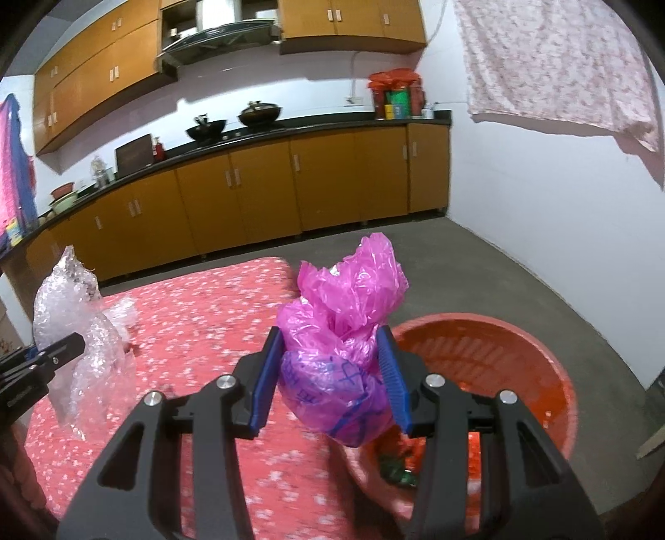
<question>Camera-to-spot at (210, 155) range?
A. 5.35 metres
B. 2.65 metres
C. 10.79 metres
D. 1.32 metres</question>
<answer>D.</answer>
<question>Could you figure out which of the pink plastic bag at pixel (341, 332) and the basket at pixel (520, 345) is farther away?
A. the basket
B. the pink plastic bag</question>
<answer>A.</answer>
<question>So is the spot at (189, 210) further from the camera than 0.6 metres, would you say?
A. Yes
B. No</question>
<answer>A.</answer>
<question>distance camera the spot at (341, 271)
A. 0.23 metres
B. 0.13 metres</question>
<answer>B.</answer>
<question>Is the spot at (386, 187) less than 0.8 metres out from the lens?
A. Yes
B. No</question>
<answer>B.</answer>
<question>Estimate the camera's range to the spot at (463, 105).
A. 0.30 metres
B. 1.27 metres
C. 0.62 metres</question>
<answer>B.</answer>
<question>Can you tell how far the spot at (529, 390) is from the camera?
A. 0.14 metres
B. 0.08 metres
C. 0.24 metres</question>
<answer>C.</answer>
